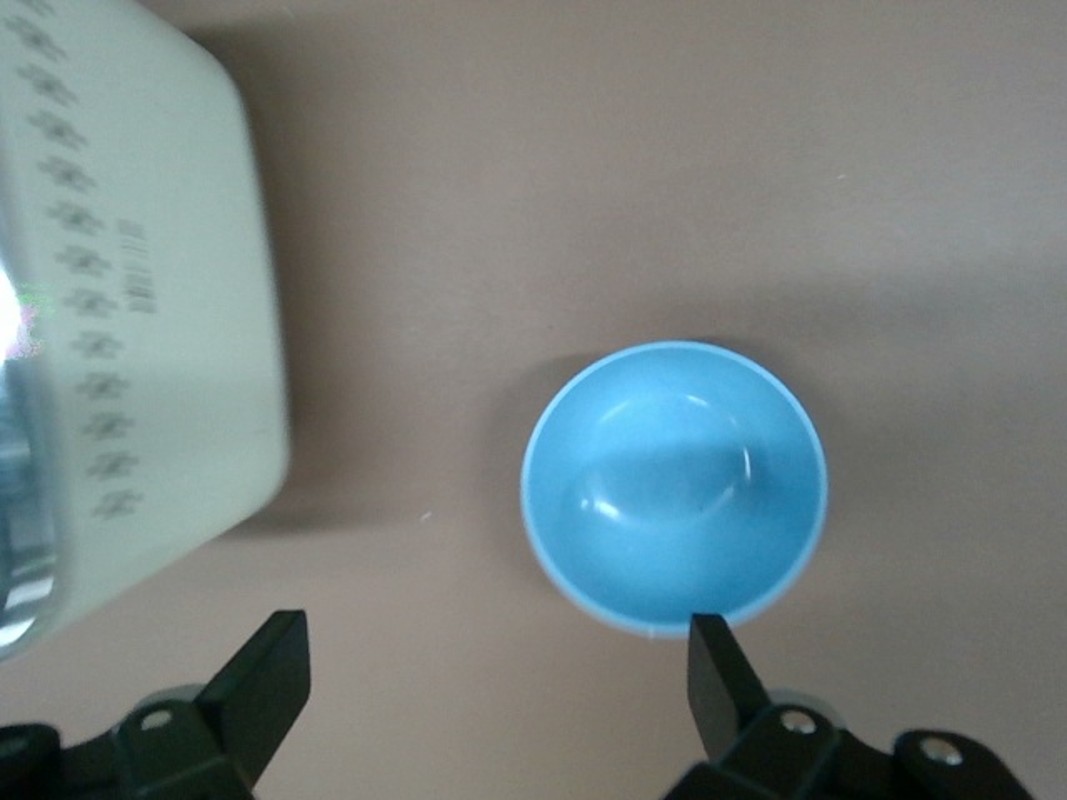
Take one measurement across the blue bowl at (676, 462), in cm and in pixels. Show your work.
Real size ≈ 14.0 cm
Edges: (526, 523), (823, 451)
Apparent size = sqrt((823 - 526)^2 + (523 - 451)^2) = 306 px
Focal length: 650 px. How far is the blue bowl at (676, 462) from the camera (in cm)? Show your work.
Distance from the camera = focal length * real size / apparent size = 650 * 14.0 / 306 = 29.7 cm
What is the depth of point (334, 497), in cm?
35.6
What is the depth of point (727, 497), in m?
0.33
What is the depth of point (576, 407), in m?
0.31
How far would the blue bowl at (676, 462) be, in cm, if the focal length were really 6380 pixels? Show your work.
Distance from the camera = focal length * real size / apparent size = 6380 * 14.0 / 306 = 291.9 cm
